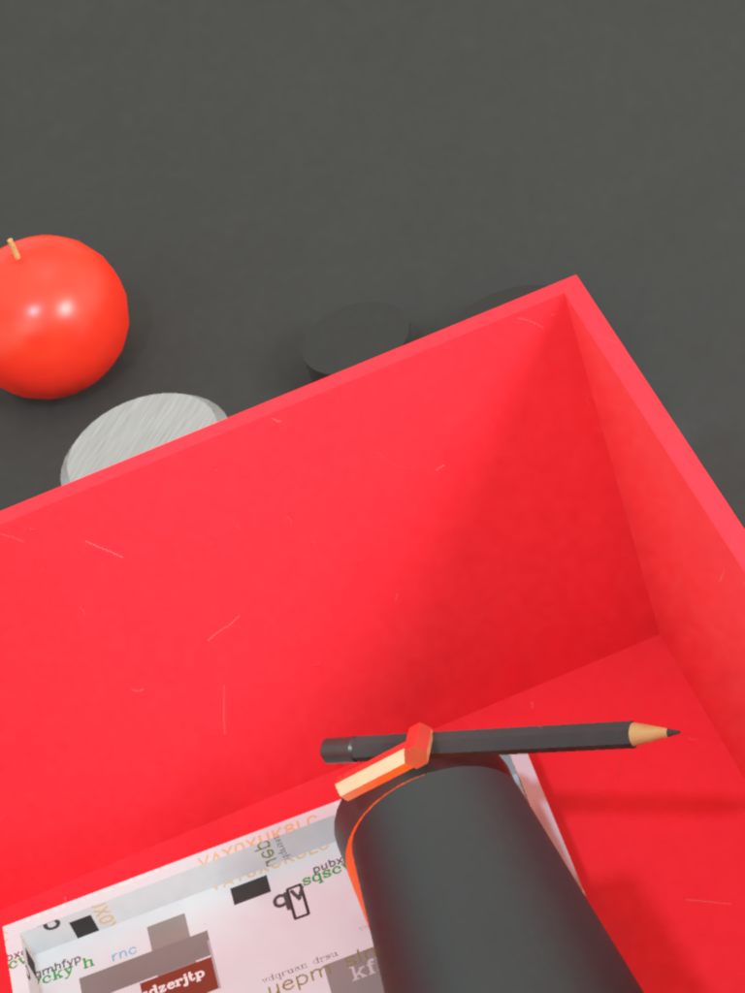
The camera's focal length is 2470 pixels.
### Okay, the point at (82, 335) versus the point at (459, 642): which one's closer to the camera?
the point at (459, 642)

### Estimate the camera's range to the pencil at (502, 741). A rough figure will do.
798 millimetres

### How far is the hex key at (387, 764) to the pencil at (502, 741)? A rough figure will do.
38 millimetres

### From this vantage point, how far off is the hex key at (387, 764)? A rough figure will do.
802 millimetres

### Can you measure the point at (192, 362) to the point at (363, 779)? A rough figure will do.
378 millimetres

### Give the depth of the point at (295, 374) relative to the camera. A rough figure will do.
1112 millimetres

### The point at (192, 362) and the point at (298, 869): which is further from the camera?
the point at (192, 362)

